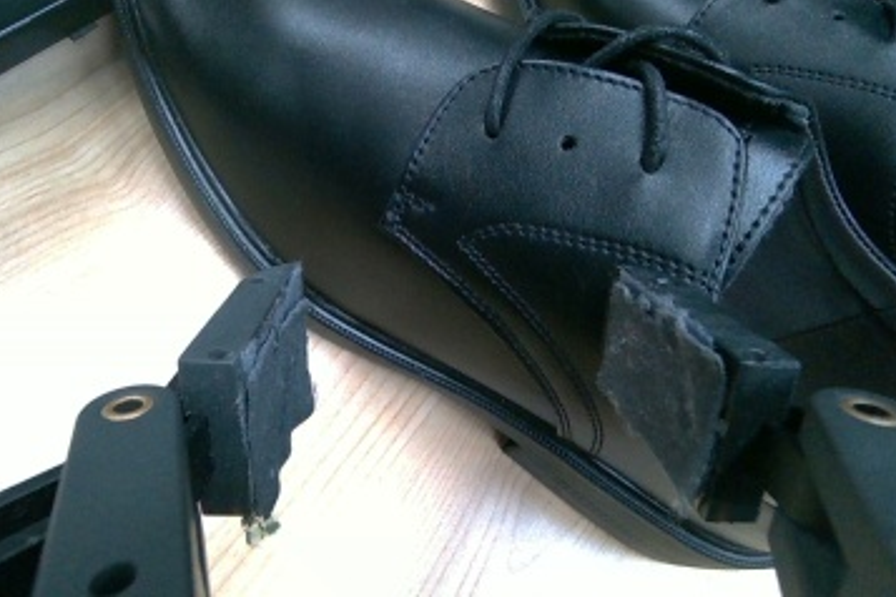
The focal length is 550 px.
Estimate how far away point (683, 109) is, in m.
0.11
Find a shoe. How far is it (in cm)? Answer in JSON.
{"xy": [465, 156], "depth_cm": 12.5}
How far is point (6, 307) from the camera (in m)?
0.15
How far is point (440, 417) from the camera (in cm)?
18.0
